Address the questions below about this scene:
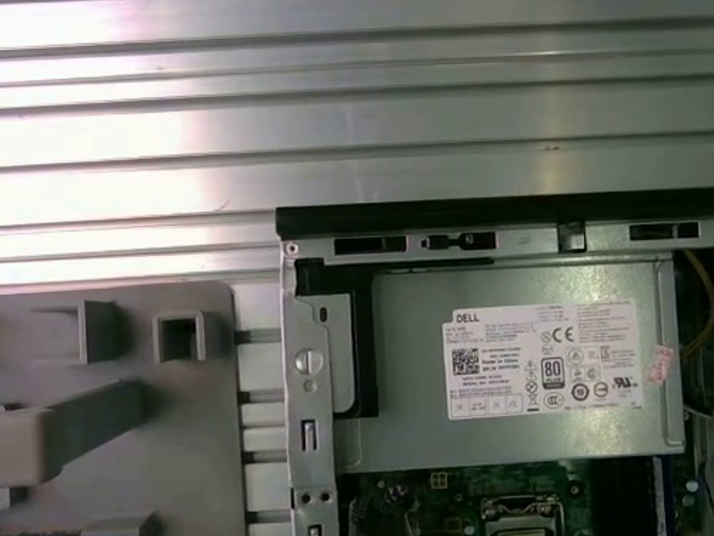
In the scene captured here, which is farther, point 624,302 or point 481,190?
point 481,190

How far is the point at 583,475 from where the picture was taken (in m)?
0.36

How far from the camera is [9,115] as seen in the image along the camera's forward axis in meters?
0.38

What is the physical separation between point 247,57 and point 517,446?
0.994 ft

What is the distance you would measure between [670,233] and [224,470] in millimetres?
287

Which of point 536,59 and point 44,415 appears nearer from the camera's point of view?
point 44,415

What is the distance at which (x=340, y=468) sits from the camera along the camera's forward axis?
0.21 metres

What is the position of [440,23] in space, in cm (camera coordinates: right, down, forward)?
(5.6, -16.5, 39.5)

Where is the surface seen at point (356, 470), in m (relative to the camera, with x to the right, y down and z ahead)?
(0.000, 0.078, 0.213)

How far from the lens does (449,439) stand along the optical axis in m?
0.22

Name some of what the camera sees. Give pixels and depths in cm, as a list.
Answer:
- grey tray (194,436): 35.9 cm

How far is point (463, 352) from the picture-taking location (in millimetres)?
219

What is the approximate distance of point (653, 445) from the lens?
0.22 meters

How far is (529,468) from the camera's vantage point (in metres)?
0.35

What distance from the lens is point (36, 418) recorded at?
22.4 cm

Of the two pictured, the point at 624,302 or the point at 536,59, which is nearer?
the point at 624,302

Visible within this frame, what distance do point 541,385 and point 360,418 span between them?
7.2 cm

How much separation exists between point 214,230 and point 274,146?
0.07 m
